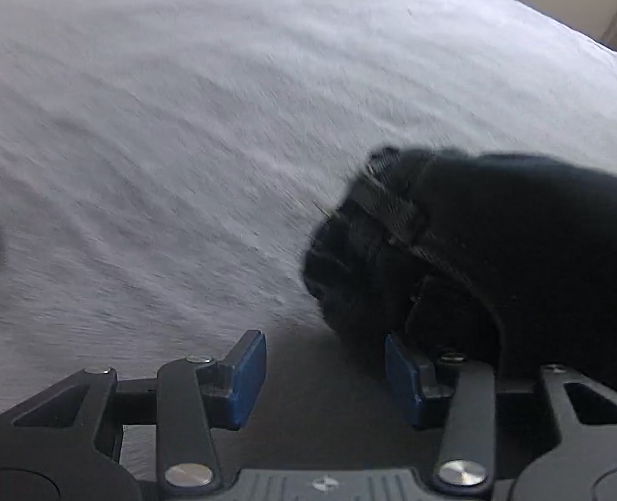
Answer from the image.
Would the surface at x=66, y=418 be farther from the viewpoint than the surface at x=116, y=37?
Nope
Of the two, the surface at x=510, y=192 and the surface at x=377, y=389, which one is farther back?
surface at x=377, y=389
the depth at the surface at x=154, y=137, in mm? Roughly is fine. Leave out the unit.
282
camera to the surface at x=355, y=207 distance pls
Measure in mm. Roughly is fine. Leave out the unit.
169
Next, the distance between the surface at x=355, y=207 and the surface at x=34, y=239. Measure in mm. Roughly is fine. Leave out the unit.
160
